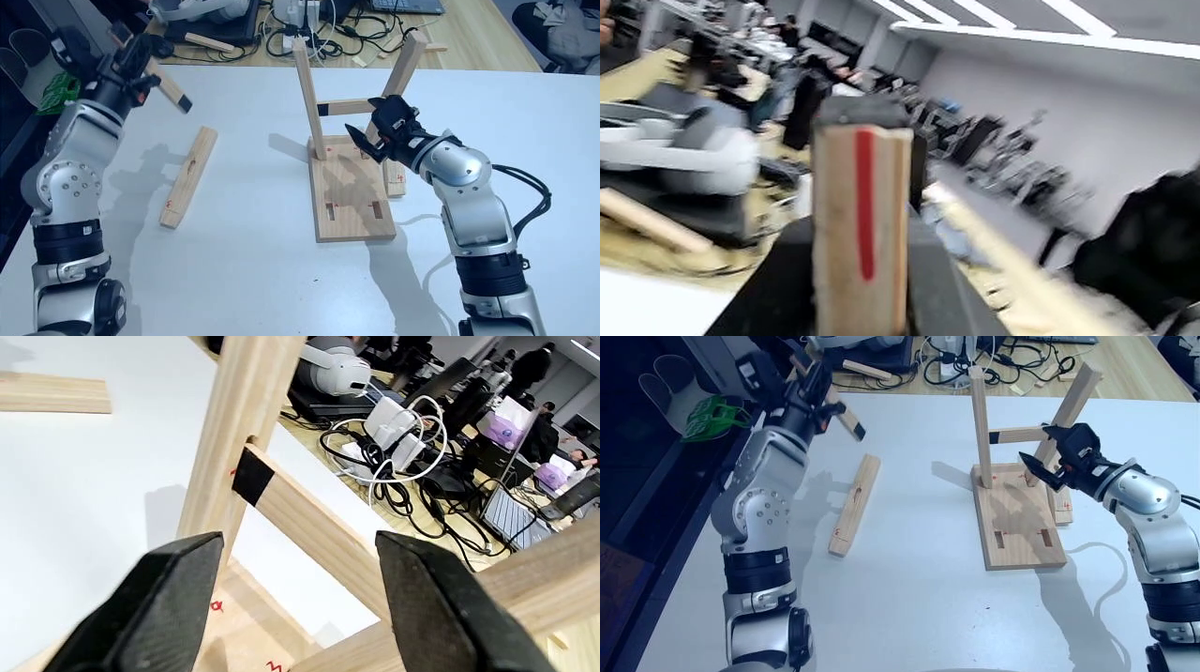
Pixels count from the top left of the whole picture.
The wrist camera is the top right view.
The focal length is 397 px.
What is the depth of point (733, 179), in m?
0.554
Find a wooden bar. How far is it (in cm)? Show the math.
Position in the image: (859, 320)
Endpoints: (815, 314), (904, 318)
Size in pixels = √((904 - 815)² + (318 - 314)²) = 89 px
Physical size ≈ 1.3 cm
Distance from the camera = focal length · physical size / size in pixels = 397 · 1.3 / 89 = 5.8 cm
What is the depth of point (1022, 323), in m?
0.696
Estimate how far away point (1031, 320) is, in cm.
72.1
